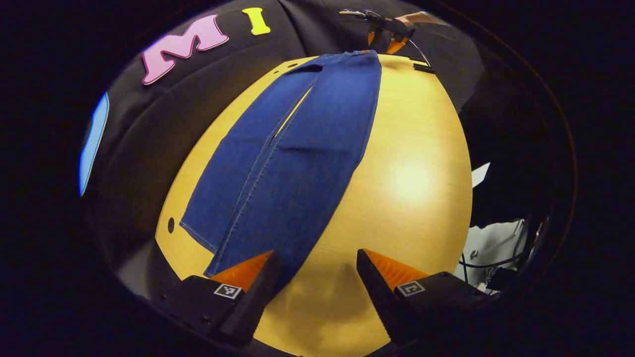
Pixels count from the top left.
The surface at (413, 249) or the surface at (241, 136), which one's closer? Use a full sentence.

Of the surface at (241, 136) and the surface at (413, 249), the lower depth value goes to the surface at (413, 249).

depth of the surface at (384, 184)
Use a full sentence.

From where the picture was taken, the surface at (384, 184) is about 6.6 inches away.

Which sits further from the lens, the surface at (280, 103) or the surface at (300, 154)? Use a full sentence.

Between the surface at (300, 154) and the surface at (280, 103), the greater distance from the camera belongs to the surface at (280, 103).

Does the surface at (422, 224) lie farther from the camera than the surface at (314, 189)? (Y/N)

N

